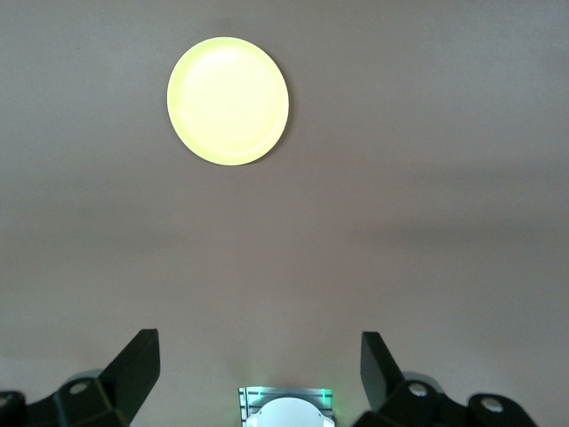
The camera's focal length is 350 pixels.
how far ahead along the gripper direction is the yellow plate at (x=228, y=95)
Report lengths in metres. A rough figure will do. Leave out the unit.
0.39

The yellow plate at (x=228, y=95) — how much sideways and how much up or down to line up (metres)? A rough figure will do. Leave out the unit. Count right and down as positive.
(-0.08, -0.20)

